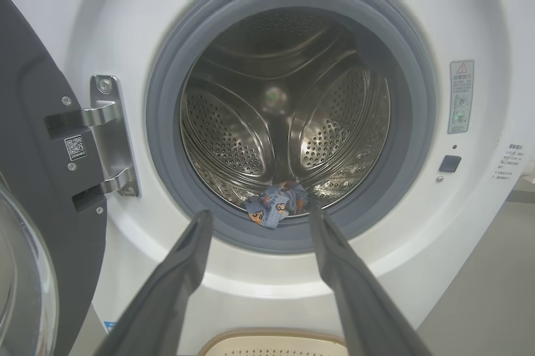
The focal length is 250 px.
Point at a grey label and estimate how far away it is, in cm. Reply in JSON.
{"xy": [462, 75], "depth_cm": 25.4}
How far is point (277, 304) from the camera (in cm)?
38.2
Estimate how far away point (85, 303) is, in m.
0.244
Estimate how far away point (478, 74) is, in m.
0.252
